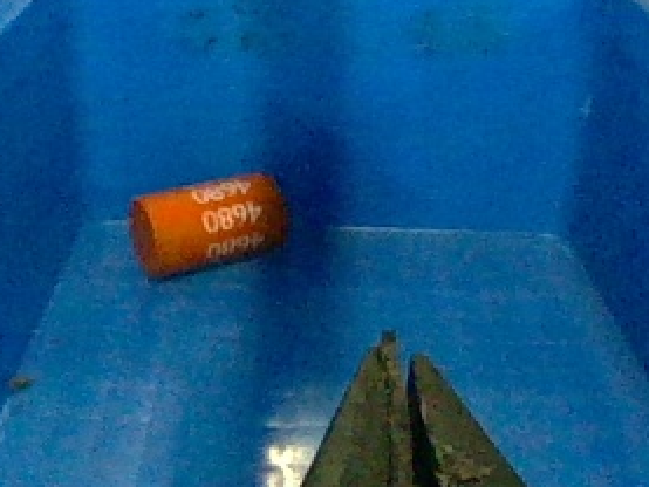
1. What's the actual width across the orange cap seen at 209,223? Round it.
~5 centimetres
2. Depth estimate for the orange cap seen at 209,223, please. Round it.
~51 centimetres
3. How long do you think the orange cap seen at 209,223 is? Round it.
~9 centimetres
